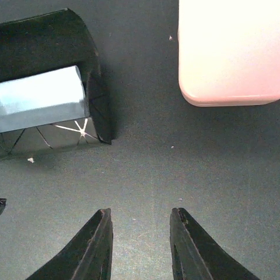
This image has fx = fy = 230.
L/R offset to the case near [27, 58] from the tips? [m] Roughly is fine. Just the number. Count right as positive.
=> -0.09
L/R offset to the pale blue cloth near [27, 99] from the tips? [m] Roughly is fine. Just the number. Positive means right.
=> -0.09
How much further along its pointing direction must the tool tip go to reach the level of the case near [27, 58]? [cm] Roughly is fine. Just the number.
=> 11
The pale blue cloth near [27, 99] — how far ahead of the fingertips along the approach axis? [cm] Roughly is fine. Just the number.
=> 11
